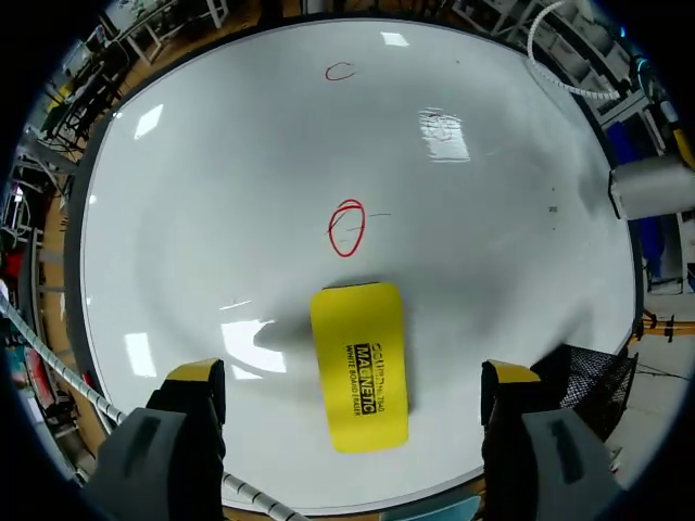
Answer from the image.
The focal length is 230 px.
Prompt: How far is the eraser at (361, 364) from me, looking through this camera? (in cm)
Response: about 11.5 centimeters

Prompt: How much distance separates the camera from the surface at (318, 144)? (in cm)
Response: about 15.5 centimeters

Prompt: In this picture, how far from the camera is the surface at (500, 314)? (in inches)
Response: about 5.9 inches

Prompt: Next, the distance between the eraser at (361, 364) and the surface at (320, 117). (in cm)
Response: about 18.2 centimeters

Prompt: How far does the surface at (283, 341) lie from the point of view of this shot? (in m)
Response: about 0.141 meters

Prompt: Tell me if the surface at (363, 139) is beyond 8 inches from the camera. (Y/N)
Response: N

